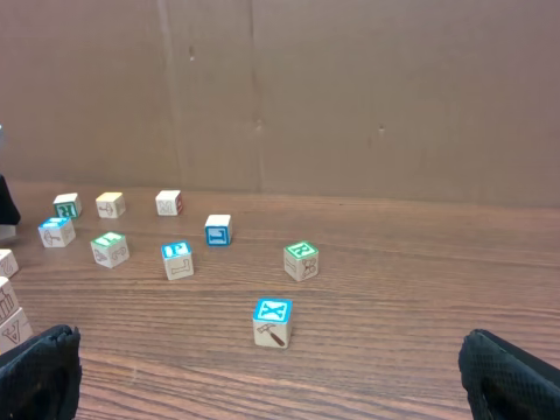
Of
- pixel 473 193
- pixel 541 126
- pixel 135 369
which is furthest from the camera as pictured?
pixel 473 193

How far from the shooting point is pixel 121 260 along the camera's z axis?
0.464 meters

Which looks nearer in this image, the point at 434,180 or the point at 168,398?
the point at 168,398

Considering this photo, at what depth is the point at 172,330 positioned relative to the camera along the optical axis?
35.7cm

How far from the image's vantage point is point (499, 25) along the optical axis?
47.4 cm

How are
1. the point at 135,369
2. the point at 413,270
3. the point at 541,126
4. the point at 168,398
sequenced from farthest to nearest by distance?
the point at 541,126 > the point at 413,270 > the point at 135,369 > the point at 168,398

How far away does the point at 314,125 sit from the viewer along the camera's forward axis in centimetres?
58.0

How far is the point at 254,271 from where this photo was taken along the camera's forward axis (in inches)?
17.33

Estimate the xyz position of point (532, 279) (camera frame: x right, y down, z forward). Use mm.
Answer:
(275, 76, 408)

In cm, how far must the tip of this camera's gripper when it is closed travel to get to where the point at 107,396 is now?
26.4

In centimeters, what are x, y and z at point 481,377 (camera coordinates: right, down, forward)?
(4.8, 4.0, 8.9)

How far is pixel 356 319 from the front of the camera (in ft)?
1.188

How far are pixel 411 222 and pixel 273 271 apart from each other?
223 millimetres

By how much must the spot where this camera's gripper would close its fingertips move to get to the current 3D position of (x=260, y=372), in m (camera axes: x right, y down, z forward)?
(-0.016, 0.099, 0.216)

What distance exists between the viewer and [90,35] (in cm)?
59.2

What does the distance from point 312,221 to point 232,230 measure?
0.376ft

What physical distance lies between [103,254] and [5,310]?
0.169 meters

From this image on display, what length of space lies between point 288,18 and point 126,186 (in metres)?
0.412

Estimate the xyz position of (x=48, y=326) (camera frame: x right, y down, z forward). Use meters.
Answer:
(-0.226, 0.114, 0.368)

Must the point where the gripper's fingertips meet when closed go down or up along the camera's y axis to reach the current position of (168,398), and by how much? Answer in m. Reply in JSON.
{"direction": "down", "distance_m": 0.111}

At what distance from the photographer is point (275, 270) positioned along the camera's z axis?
44.1 cm

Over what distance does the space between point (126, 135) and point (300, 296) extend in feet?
1.466

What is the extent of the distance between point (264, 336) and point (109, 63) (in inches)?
20.26

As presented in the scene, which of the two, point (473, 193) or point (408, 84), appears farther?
point (473, 193)

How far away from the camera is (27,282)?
1.419 ft

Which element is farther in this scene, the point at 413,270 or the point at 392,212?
the point at 392,212

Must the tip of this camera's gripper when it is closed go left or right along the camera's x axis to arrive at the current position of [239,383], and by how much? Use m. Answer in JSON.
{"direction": "left", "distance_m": 0.032}
